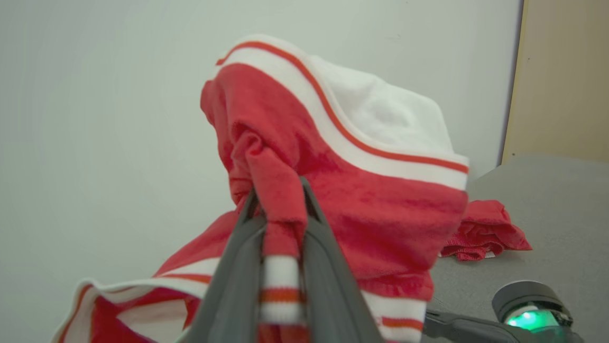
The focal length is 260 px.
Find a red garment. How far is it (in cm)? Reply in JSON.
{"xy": [487, 233], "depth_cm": 51.9}
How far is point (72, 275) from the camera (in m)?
0.54
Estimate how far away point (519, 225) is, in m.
0.60
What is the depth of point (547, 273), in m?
0.46
